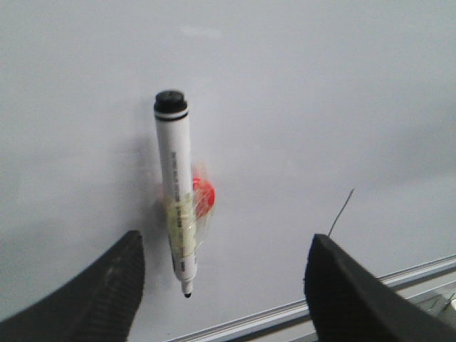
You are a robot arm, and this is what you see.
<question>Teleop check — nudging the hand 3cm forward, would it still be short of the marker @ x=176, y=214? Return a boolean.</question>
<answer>true</answer>
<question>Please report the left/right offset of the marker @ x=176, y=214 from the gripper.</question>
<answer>2.6cm to the left</answer>
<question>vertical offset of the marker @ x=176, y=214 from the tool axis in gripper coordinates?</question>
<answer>2.0cm down</answer>
